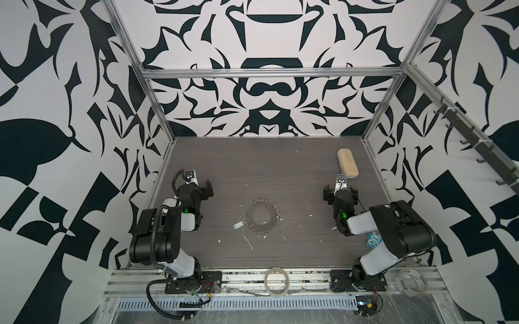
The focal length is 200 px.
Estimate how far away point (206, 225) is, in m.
0.893
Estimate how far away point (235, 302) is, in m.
0.717
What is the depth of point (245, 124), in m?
1.207
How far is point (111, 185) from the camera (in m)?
0.794
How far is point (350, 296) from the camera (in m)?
0.734
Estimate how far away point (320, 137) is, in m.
1.259
